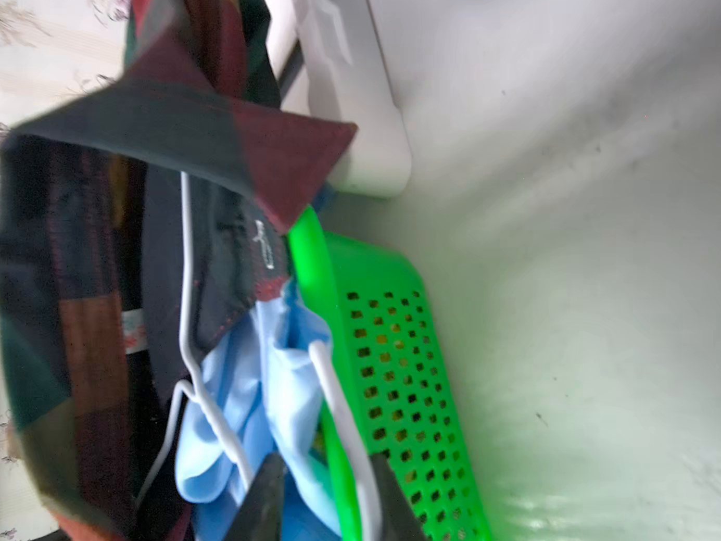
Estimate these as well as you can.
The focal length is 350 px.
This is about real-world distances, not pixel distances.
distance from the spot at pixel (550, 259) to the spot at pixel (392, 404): 8.4 cm
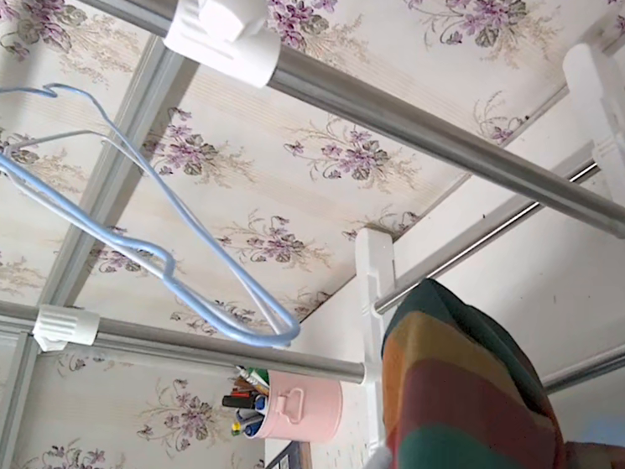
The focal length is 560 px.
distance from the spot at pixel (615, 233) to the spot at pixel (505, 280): 18.7 cm
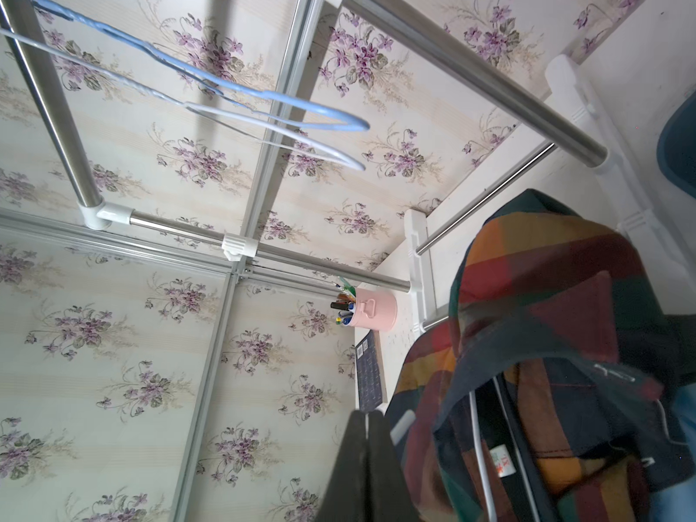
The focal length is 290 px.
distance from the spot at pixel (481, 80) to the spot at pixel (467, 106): 31.0 cm
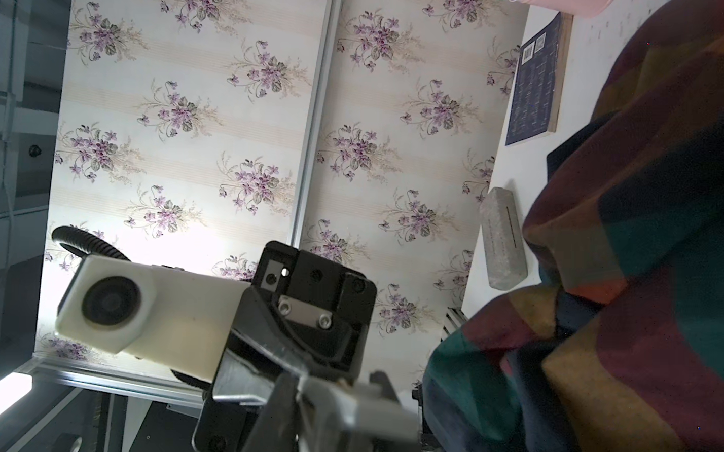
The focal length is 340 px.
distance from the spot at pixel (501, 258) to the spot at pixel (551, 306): 39.7 cm
